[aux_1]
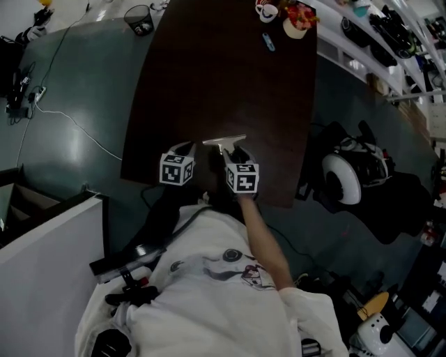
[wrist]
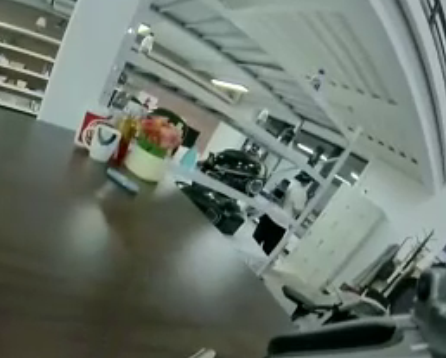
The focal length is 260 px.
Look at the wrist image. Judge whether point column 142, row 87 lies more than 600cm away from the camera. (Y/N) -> N
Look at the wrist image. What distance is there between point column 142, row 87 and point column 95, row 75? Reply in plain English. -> From point column 142, row 87 to point column 95, row 75 it is 454.4cm.
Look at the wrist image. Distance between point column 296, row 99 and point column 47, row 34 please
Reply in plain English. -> The Euclidean distance from point column 296, row 99 to point column 47, row 34 measures 438.7cm.
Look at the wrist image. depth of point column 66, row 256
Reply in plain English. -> By my estimate, point column 66, row 256 is 26.3cm from the camera.
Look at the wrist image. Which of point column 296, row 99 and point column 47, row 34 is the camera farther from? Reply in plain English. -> Given point column 296, row 99 and point column 47, row 34, the farther one from the lens is point column 47, row 34.
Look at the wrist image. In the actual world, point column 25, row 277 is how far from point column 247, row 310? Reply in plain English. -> Straight-line distance, point column 25, row 277 to point column 247, row 310: 35.8cm.
